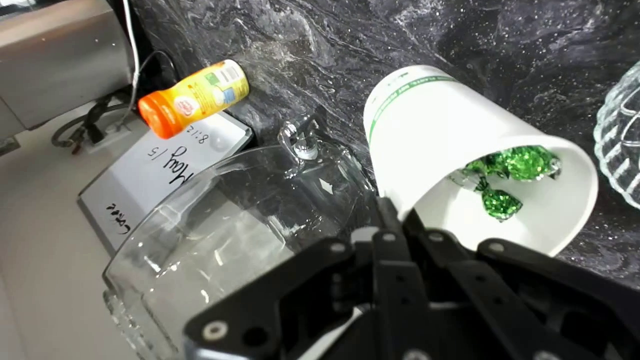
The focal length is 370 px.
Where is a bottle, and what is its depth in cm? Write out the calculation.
Pixel: (200, 97)
Opposite edges: (146, 122), (244, 73)
Span in pixels = √((244 − 146)² + (122 − 73)²) = 110 px
True span ≈ 17.7 cm
Distance = focal length × true span / span in pixels = 370 × 17.7 / 110 = 59.5 cm
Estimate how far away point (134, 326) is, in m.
0.415
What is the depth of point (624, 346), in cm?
8.9
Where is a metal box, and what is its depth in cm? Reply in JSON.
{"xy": [64, 65], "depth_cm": 85.1}
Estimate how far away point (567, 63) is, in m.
0.261
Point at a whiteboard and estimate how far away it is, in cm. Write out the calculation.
Pixel: (145, 175)
Opposite edges: (91, 225), (226, 114)
Span in pixels = √((226 − 91)² + (225 − 114)²) = 175 px
True span ≈ 37.4 cm
Distance = focal length × true span / span in pixels = 370 × 37.4 / 175 = 79.1 cm
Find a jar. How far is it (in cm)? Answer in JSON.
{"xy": [200, 250], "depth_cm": 43.8}
